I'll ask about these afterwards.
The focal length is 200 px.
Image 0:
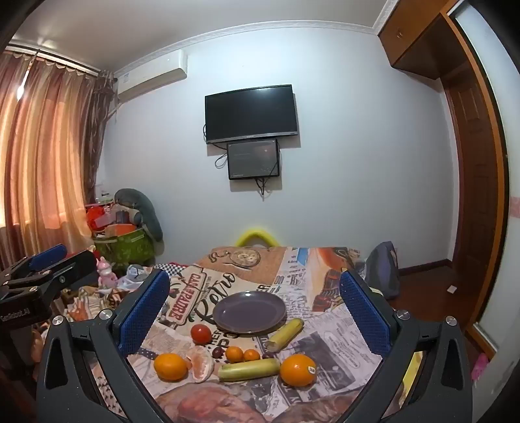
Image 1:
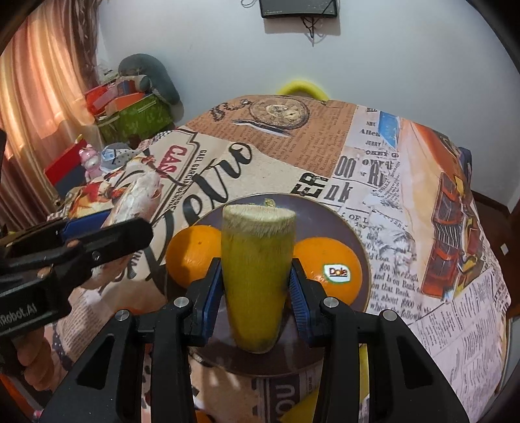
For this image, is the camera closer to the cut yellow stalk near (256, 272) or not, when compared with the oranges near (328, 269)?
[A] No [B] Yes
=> B
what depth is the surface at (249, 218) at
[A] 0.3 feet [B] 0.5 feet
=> A
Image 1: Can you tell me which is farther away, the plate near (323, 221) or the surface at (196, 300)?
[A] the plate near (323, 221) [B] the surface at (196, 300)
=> A
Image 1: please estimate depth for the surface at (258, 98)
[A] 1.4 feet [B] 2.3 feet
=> A
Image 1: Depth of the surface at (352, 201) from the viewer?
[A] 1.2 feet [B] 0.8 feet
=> B
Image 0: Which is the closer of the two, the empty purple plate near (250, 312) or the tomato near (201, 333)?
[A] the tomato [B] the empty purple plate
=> A
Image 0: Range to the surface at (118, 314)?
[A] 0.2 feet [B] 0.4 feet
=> A
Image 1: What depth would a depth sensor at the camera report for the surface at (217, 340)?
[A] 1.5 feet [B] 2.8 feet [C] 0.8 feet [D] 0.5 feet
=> D
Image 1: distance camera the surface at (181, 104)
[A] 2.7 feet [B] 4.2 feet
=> B
